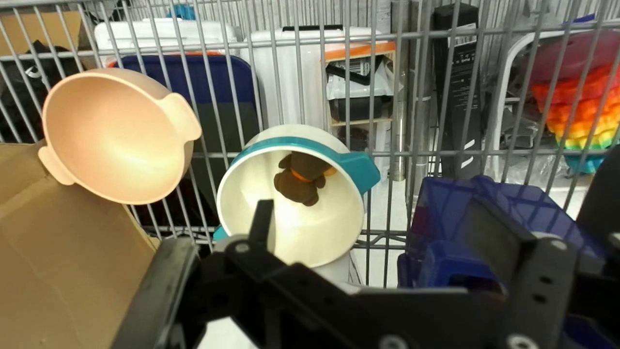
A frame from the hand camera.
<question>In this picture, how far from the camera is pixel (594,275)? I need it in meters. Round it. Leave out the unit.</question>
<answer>0.10</answer>
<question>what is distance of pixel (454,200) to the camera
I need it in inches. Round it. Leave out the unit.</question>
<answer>11</answer>
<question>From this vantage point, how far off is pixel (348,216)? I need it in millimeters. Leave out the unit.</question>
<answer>319</answer>
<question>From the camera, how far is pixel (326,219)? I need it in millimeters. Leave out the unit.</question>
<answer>336</answer>
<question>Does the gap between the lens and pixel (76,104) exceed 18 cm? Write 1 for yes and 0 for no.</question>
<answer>1</answer>
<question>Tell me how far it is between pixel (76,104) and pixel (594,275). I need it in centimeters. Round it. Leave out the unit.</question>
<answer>35</answer>
